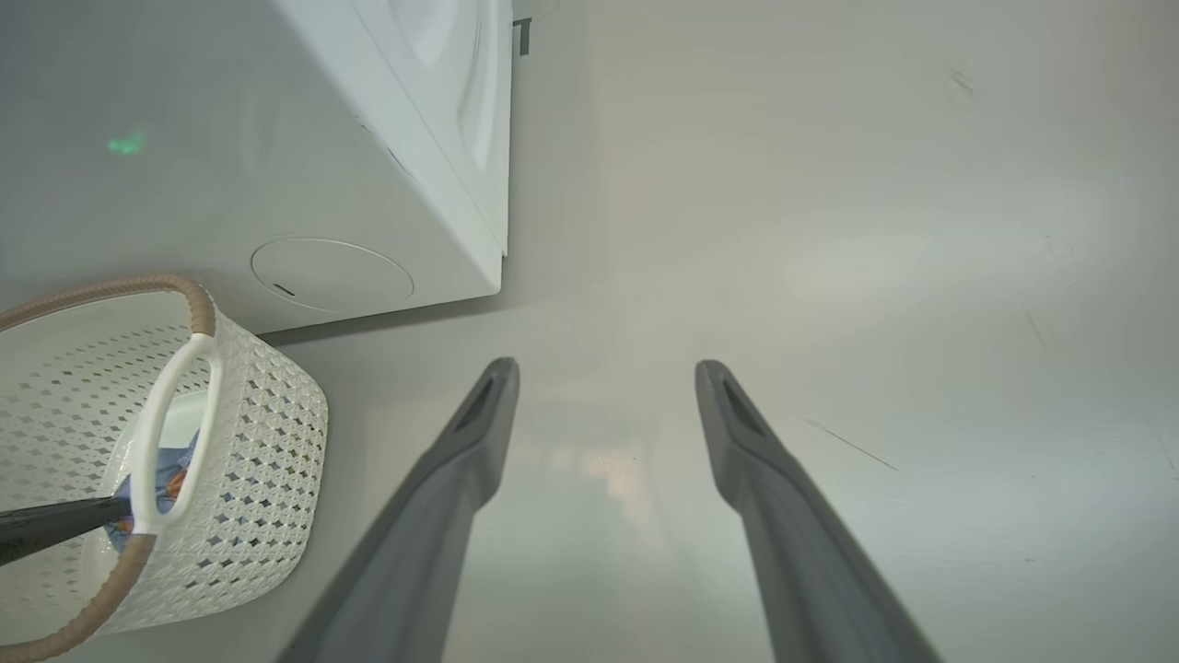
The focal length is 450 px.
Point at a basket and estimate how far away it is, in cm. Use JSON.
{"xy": [136, 369], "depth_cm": 40.7}
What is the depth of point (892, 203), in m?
0.401
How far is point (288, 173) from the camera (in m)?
0.260
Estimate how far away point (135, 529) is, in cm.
22.3
